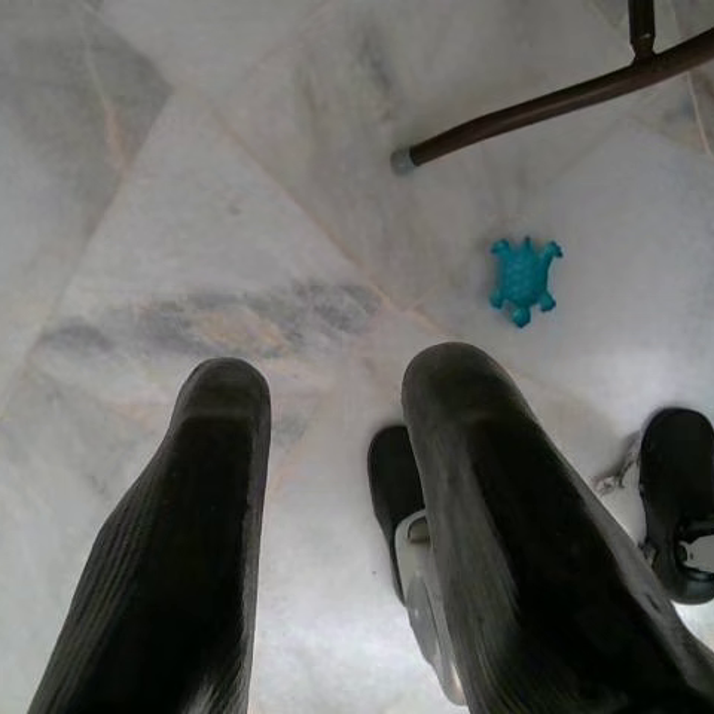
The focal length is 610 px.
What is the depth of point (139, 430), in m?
0.647
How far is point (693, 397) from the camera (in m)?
0.601
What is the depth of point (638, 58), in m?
0.463
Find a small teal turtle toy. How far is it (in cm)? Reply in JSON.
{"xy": [522, 277], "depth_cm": 60.4}
